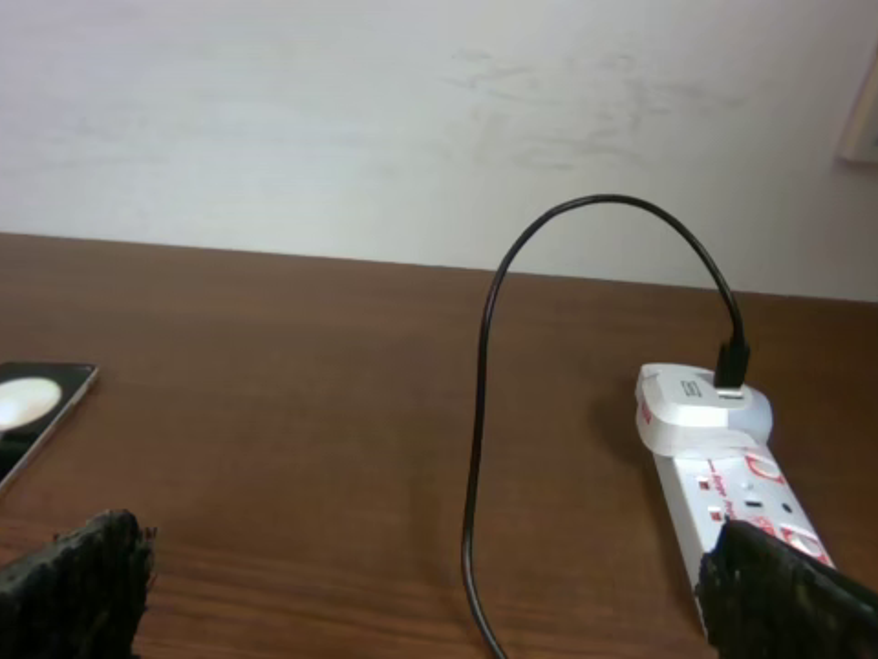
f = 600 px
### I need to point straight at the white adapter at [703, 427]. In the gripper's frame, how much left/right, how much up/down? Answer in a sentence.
Move the gripper 15.7 centimeters to the right and 12.5 centimeters down.

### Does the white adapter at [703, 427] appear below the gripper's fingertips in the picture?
No.

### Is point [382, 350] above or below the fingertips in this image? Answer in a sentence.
Point [382, 350] appears above the fingertips in the image.

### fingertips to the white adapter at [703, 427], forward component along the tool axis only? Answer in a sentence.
The gripper's remaining advance to be level with the white adapter at [703, 427] is 21.9 centimeters.

